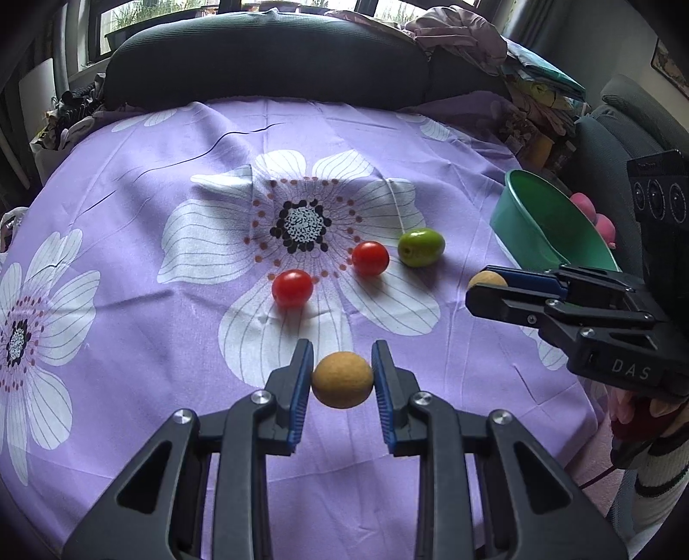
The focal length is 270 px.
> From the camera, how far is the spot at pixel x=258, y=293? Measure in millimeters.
175 mm
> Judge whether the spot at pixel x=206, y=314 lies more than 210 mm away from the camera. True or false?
false
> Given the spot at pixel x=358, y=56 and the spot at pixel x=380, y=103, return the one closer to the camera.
the spot at pixel x=358, y=56
